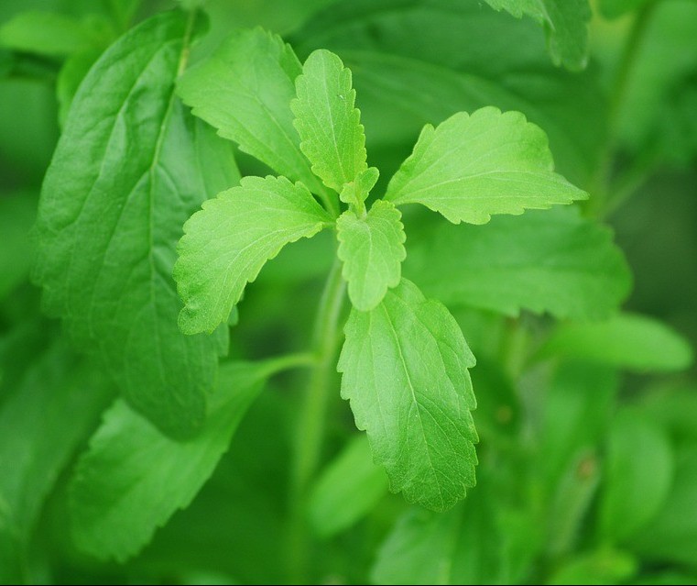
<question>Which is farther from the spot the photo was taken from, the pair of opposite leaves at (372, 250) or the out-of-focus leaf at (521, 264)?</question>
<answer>In this photo, of the pair of opposite leaves at (372, 250) and the out-of-focus leaf at (521, 264), the more distant one is the out-of-focus leaf.</answer>
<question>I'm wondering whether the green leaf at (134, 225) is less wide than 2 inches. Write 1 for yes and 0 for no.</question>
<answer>1</answer>
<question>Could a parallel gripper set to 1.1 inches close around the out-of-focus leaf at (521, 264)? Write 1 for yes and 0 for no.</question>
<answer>1</answer>
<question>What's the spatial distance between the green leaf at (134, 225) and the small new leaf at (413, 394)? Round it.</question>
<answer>The straight-line distance between the green leaf at (134, 225) and the small new leaf at (413, 394) is 2 inches.</answer>
